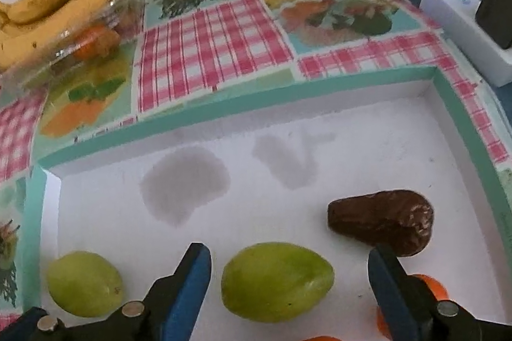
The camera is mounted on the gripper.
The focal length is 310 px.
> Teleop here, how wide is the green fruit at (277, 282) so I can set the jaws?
Around 5.2 centimetres
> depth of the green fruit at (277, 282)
Around 12.4 centimetres
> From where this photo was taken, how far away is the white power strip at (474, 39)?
Around 20.6 centimetres
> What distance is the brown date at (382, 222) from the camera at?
Around 14.0 centimetres
